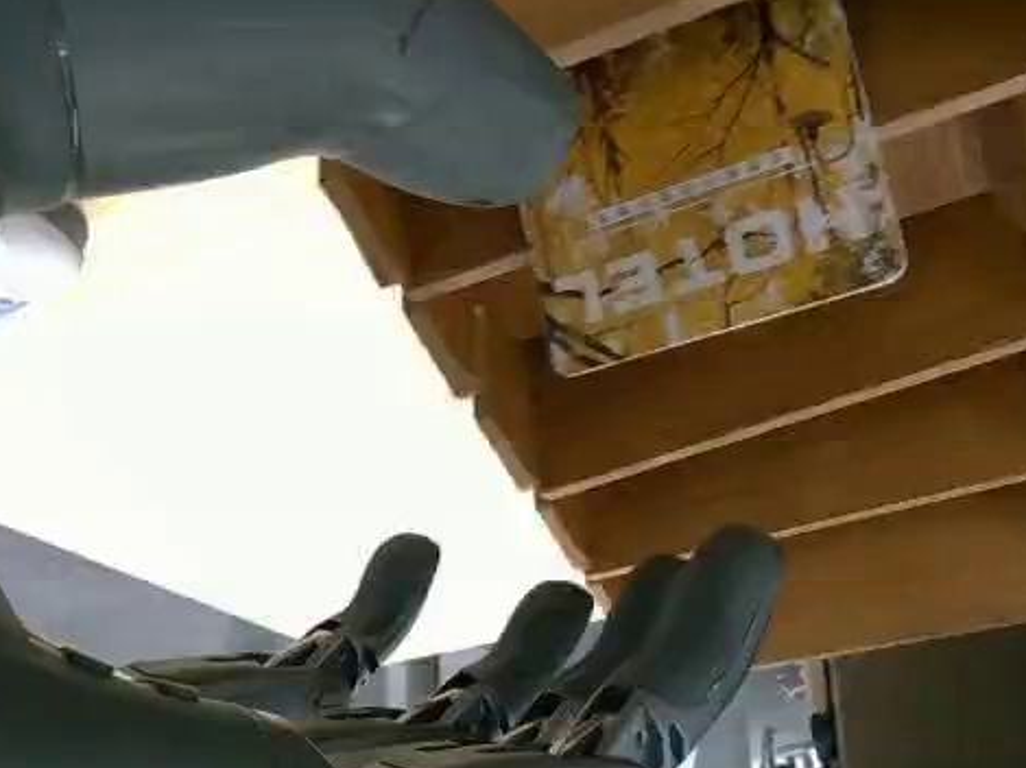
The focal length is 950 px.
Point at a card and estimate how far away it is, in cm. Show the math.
Position in the image: (712, 184)
Edge pixels: (525, 226), (864, 127)
Span in pixels = sqrt((864 - 525)**2 + (226 - 127)**2) = 353 px
True span ~ 5.4 cm
Distance = focal length * true span / span in pixels = 950 * 5.4 / 353 = 14.5 cm
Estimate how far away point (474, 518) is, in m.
0.48
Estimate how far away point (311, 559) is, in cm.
51.1
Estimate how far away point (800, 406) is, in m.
0.18
